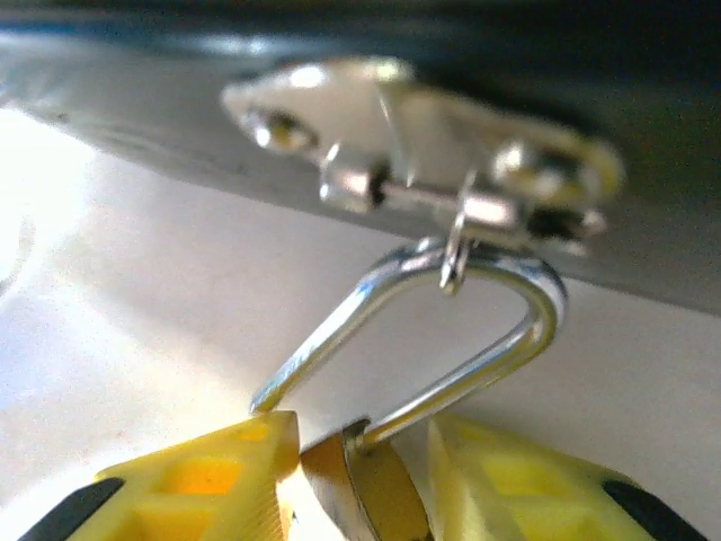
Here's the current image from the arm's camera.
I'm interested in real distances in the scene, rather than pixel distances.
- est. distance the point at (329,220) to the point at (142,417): 8.6 cm
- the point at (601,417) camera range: 8.6 cm
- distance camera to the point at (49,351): 16.0 cm
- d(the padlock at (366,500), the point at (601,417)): 4.8 cm
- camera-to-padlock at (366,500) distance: 8.1 cm
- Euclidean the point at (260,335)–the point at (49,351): 9.5 cm
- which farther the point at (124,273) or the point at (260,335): The point at (124,273)
